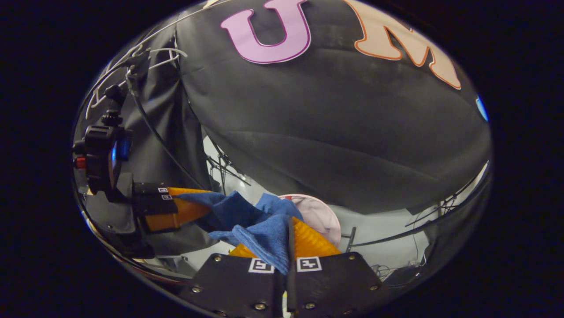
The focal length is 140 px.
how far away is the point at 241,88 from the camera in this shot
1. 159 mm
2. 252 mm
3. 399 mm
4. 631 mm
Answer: 3
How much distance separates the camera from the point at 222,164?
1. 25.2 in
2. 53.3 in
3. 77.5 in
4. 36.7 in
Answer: 4
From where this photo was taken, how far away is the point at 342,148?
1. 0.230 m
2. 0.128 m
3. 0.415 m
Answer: 3
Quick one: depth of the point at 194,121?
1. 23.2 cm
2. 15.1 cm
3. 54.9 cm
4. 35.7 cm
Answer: 3
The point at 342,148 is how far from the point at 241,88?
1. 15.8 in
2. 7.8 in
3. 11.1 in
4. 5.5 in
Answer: 1
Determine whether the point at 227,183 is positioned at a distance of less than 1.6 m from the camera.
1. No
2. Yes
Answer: 2
